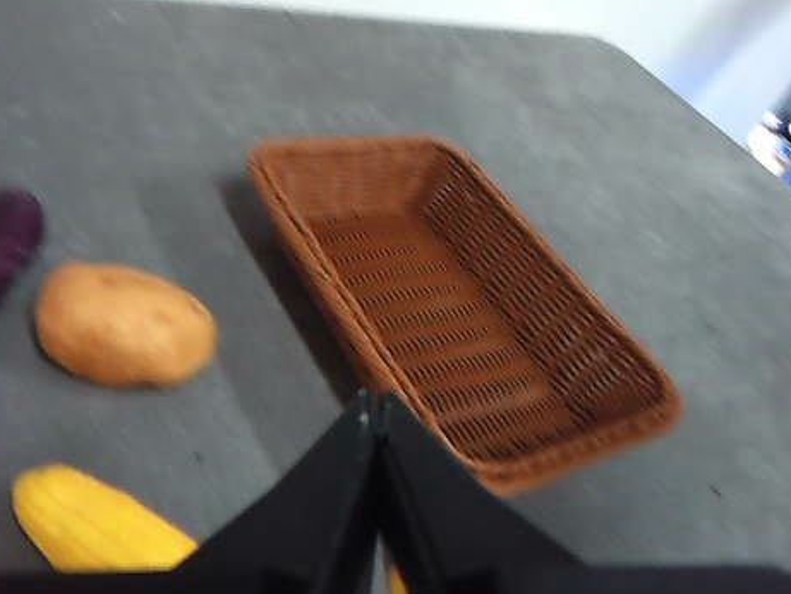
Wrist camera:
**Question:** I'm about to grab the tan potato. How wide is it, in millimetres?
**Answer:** 63 mm.

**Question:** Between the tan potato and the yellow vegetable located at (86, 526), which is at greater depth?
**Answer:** The tan potato.

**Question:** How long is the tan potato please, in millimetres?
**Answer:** 90 mm.

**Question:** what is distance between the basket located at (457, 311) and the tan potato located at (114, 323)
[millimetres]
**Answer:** 251 mm.

